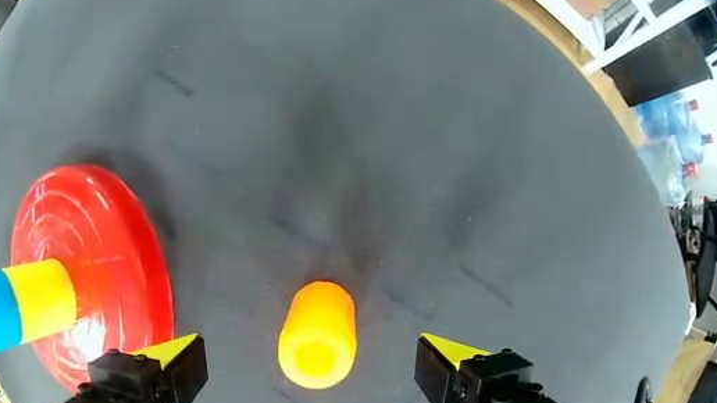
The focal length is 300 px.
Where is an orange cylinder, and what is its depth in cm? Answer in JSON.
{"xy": [317, 335], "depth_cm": 9.7}
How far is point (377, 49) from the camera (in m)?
0.141
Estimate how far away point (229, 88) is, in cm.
14.7
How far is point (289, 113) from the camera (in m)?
0.146
